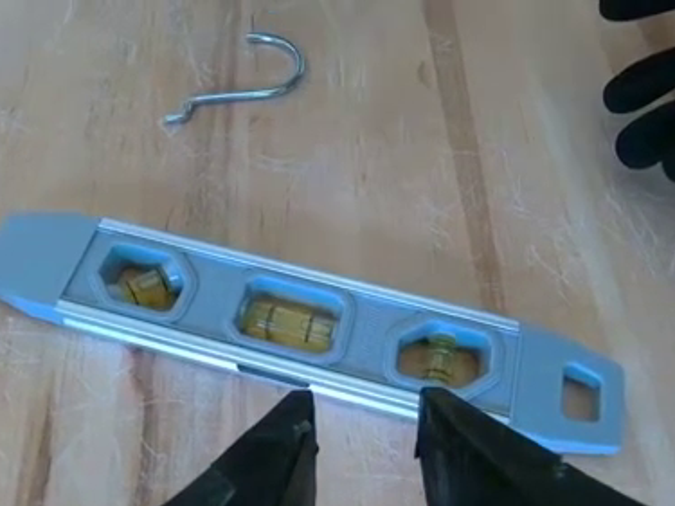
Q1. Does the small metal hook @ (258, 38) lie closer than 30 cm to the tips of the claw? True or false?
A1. True.

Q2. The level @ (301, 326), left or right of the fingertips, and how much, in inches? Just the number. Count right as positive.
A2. -0.5

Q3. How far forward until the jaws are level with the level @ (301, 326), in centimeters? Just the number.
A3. 9.1

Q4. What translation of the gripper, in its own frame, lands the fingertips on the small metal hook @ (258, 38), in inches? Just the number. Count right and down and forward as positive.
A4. (-1.4, -3.3, 8.6)

